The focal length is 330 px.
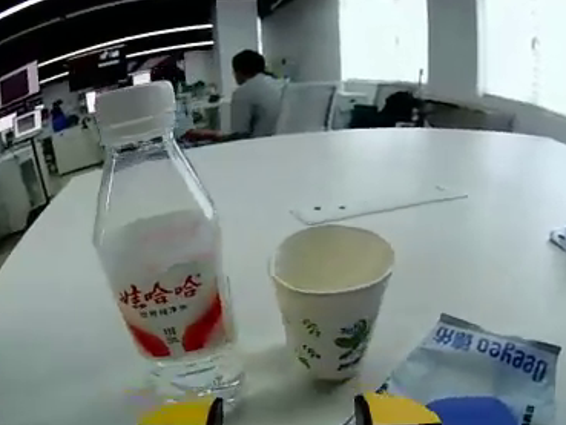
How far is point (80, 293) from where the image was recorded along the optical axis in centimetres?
28.5

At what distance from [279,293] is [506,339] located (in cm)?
16.2

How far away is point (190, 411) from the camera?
86 millimetres

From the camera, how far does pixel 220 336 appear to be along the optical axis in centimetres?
13.9

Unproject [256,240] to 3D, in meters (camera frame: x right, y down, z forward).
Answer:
(-0.029, 0.031, 0.366)

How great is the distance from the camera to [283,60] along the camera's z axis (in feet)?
19.223

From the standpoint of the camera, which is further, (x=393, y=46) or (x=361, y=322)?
(x=393, y=46)

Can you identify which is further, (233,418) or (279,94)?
(279,94)

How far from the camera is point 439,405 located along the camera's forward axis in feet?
0.479

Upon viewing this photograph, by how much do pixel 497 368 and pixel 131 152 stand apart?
0.236 meters

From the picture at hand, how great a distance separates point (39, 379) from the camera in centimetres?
17.8

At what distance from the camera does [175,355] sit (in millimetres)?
131

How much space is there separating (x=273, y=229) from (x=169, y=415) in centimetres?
30.9

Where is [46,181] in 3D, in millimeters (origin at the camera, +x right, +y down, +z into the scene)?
(-2611, -450, 2921)

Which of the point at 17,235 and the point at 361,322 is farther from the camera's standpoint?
the point at 17,235

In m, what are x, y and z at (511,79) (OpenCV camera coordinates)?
(1.855, -1.185, 2.032)

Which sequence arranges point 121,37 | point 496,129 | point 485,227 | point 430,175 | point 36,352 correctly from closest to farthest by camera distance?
point 36,352
point 485,227
point 430,175
point 496,129
point 121,37

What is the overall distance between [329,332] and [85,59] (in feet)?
11.082

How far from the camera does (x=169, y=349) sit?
129 millimetres

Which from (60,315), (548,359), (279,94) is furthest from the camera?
(279,94)

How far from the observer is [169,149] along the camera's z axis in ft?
0.392

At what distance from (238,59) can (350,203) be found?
75.42 inches

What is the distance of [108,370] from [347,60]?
4709 millimetres
